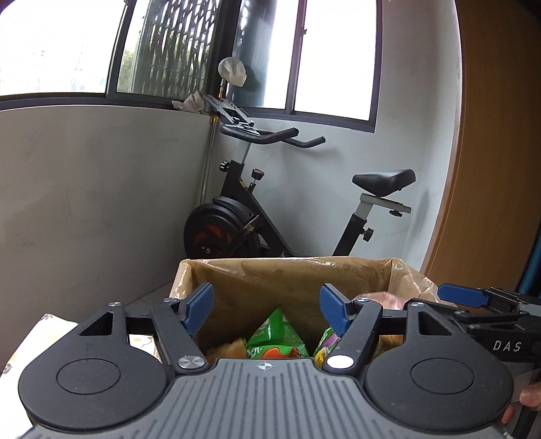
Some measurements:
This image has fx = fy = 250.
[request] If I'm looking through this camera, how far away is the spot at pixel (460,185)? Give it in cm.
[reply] 47.4
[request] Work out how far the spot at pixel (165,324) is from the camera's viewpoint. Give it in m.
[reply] 0.078
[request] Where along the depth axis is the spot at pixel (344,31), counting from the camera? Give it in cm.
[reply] 106.5
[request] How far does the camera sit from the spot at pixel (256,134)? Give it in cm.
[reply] 82.1
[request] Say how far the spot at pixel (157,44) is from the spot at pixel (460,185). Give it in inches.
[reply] 62.5
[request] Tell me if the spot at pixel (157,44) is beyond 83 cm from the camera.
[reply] Yes.
